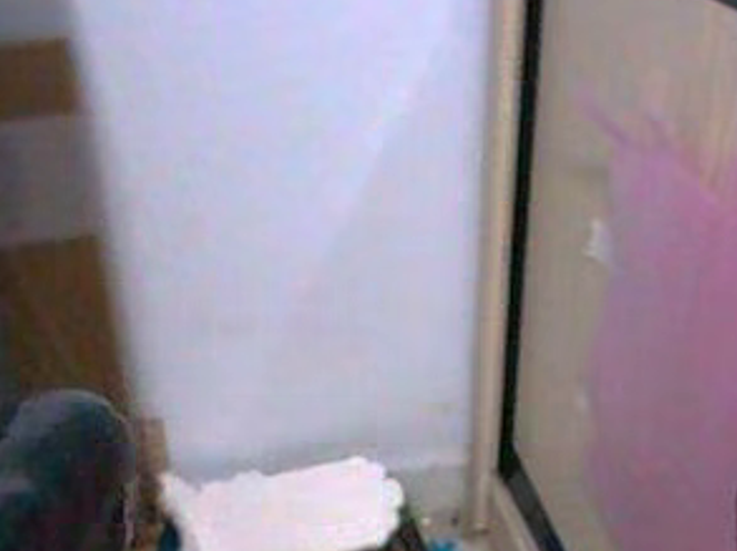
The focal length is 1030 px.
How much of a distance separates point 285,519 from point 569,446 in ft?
1.086

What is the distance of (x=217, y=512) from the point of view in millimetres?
1097

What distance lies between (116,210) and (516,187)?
391 mm

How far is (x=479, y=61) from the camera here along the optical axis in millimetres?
1022

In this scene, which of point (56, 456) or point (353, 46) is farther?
point (353, 46)

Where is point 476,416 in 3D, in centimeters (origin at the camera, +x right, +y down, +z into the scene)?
(12.3, 16.2, 115.4)

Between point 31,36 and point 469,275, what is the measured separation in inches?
19.33

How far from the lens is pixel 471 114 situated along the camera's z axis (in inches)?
41.04

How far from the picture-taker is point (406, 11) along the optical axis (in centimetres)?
99.1

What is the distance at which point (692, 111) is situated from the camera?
667 mm

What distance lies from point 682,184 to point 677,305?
0.270ft

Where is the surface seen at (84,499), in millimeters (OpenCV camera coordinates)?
(-24, 19, 85)

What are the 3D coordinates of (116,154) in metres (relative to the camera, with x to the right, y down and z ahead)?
(-0.238, -0.111, 0.991)

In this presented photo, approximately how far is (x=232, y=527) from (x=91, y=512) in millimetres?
1031

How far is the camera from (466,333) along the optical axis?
1147 millimetres

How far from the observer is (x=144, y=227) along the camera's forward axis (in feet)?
3.359

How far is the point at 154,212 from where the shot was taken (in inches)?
40.17

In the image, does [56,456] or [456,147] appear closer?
[56,456]

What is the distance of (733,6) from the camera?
2.042 ft

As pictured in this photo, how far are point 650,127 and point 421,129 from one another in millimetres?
342
